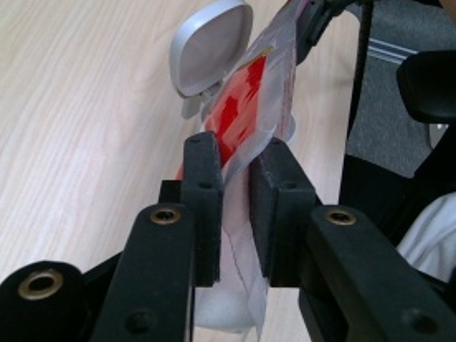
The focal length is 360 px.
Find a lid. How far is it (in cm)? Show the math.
Position in the image: (212, 37)
Opposite edges: (172, 80), (247, 5)
Size in pixels = √((247 - 172)² + (80 - 5)²) = 106 px
True size ≈ 7.6 cm
Depth = focal length × true size / size in pixels = 360 × 7.6 / 106 = 25.8 cm
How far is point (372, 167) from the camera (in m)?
0.503
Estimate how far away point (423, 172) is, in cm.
55.4
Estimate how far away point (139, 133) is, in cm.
40.3
